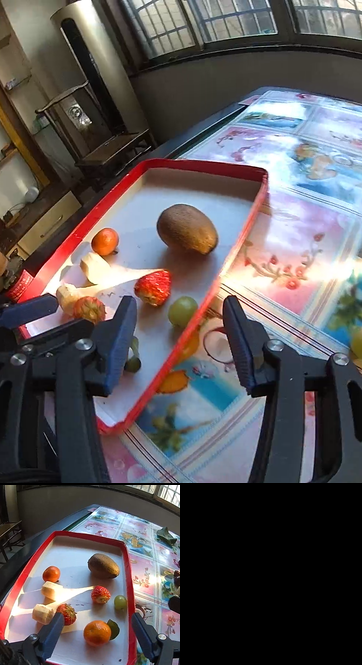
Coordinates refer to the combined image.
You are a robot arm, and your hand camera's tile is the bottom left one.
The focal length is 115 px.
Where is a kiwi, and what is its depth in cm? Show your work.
Position in the image: (103, 565)
Edges: (91, 557), (114, 578)
Apparent size = sqrt((114 - 91)^2 + (578 - 557)^2) = 31 px
Physical size ≈ 5.8 cm
Depth = focal length * physical size / apparent size = 115 * 5.8 / 31 = 21.5 cm
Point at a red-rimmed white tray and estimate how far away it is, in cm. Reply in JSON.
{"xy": [78, 534], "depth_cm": 28.2}
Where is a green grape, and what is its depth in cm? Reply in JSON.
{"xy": [120, 602], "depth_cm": 18.0}
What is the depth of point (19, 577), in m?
0.17
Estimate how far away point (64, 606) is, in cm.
15.3
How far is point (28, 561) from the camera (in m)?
0.23
